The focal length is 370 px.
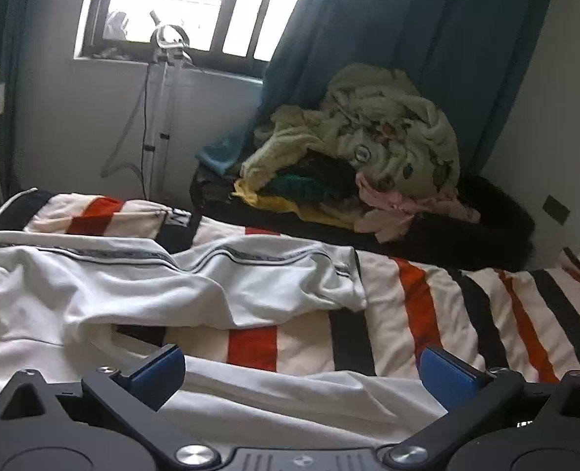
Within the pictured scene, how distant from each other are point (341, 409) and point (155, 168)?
1575 mm

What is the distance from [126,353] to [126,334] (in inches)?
1.71

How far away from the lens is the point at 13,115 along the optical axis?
60.40 inches

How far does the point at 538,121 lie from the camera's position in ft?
5.36

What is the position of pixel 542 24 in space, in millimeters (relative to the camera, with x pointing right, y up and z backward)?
(1501, 1329, -1550)

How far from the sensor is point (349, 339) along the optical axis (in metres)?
0.73

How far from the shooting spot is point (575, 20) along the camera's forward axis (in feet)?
4.22

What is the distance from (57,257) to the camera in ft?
2.08

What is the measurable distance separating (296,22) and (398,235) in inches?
43.02

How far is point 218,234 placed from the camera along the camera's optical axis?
883mm

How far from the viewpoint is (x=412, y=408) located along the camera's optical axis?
0.59 m

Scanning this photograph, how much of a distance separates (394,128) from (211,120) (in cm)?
91.0

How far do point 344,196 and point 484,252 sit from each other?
66.5cm

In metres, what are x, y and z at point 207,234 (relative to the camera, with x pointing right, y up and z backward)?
(-0.200, 0.005, -0.870)

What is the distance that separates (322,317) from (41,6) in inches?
80.99

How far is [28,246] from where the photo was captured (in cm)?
60.6

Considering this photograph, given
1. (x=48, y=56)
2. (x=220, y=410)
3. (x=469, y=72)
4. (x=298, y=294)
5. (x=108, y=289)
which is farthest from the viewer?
(x=469, y=72)

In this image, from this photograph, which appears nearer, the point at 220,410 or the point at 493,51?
the point at 220,410

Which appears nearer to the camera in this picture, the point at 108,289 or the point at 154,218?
the point at 108,289

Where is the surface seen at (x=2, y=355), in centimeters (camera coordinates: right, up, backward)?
(-46.3, -17.8, -42.6)

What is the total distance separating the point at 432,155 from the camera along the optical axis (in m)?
1.51

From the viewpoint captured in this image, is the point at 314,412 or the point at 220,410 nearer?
the point at 220,410

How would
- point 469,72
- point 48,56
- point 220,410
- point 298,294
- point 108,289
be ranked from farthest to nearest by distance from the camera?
point 469,72 > point 48,56 > point 298,294 > point 108,289 > point 220,410
